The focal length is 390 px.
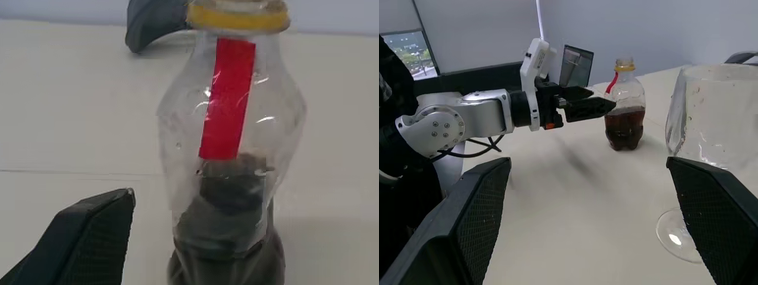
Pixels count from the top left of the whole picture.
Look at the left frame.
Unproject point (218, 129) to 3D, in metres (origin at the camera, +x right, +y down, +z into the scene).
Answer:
(0.009, -0.004, 0.124)

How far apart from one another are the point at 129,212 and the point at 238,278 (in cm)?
7.7

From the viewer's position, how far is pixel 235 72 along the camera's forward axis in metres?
0.12

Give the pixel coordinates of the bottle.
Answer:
(230,172)

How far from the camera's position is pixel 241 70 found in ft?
0.39

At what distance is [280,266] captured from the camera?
0.18m

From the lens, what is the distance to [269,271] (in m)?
0.17

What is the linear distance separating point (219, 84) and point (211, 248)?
65mm

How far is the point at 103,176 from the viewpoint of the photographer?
29.3 cm

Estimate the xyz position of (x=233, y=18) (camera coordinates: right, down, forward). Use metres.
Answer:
(0.013, -0.036, 0.112)

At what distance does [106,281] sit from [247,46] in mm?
76

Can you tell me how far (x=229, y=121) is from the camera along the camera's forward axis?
0.403 ft

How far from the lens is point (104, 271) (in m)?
0.08

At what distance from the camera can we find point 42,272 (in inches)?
2.54
